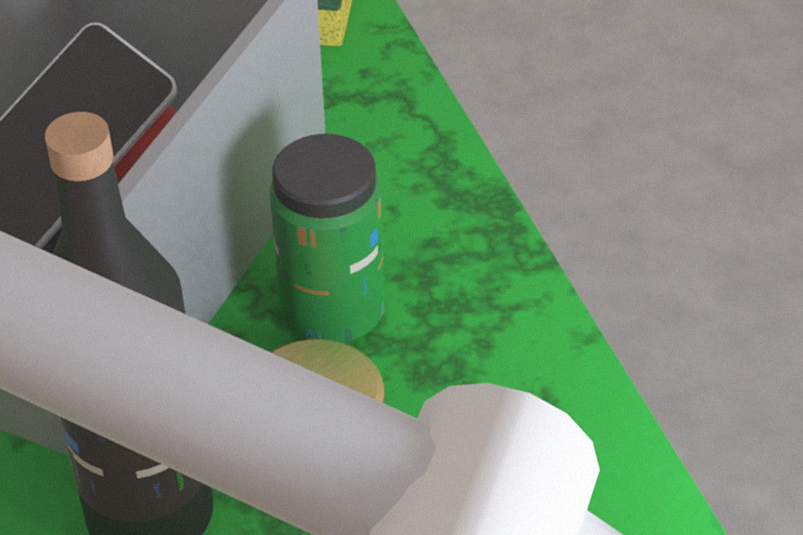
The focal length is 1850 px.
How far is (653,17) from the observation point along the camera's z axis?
9.260ft

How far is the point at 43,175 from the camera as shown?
1099 mm

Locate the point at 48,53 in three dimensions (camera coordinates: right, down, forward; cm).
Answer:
(-24.5, -14.9, 128.3)

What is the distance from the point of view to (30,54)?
126.3 centimetres

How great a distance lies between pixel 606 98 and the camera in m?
2.697

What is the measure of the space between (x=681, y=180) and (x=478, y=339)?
4.740ft

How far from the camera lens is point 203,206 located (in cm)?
113.3

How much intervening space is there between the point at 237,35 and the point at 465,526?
0.630 meters

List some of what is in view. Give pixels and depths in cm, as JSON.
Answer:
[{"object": "phone", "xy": [62, 89], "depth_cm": 111.4}]

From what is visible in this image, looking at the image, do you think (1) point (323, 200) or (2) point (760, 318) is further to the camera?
(2) point (760, 318)

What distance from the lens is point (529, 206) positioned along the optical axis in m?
2.545

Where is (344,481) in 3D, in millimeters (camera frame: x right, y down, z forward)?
(-22, 82, 705)

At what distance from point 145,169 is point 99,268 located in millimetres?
144

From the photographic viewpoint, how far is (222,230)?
1.172 metres

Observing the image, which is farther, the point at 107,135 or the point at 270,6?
the point at 270,6

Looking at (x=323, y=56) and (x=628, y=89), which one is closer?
(x=323, y=56)

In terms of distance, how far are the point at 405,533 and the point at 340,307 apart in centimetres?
47.5

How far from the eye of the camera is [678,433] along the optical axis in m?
2.271
